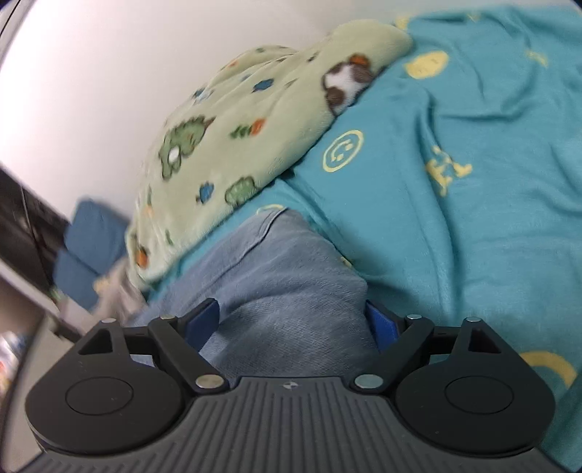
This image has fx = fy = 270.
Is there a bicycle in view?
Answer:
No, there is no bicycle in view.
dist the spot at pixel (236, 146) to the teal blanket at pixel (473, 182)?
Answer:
43.5 cm.
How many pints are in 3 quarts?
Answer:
6 pints
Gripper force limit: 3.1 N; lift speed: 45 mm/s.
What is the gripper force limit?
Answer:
3.1 N
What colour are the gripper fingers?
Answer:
Black
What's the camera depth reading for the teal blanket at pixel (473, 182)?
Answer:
15.5 cm.
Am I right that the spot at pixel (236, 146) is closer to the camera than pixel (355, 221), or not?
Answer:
No.
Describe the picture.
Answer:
A black two-fingered gripper is in front of a crumpled grey-blue cloth, with a teal fabric and a pale fabric printed with cartoon animals behind it.
